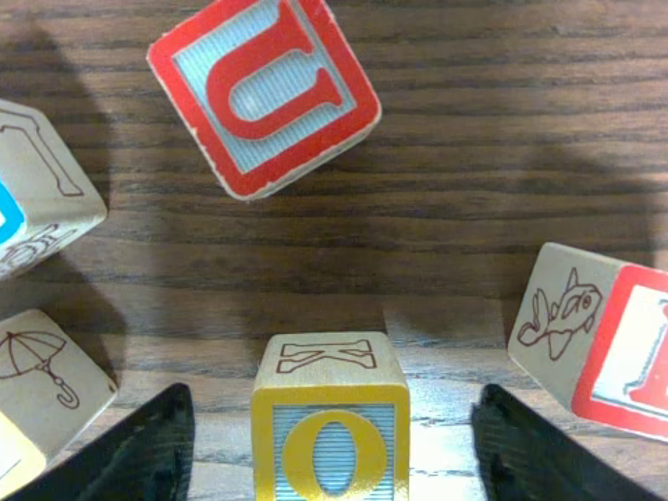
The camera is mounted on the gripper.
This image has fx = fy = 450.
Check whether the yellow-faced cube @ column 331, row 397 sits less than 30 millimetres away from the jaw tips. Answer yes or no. Yes.
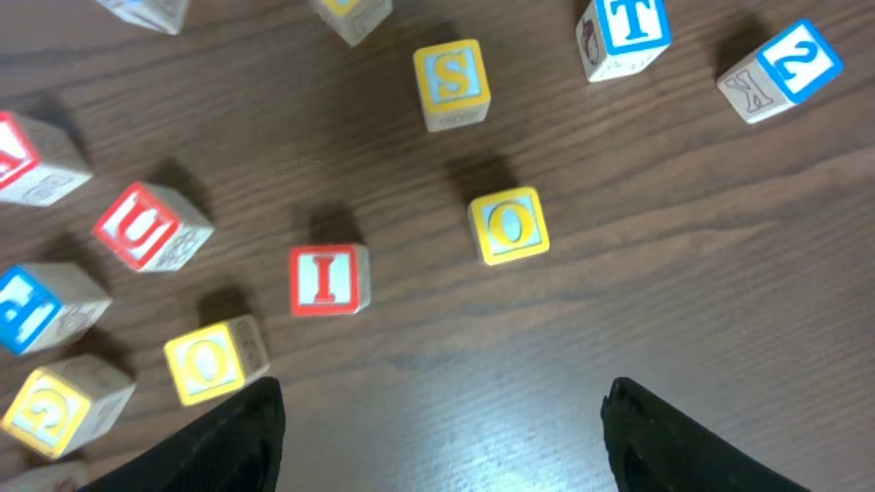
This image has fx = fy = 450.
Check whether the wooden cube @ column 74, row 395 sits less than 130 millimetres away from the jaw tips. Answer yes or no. No.
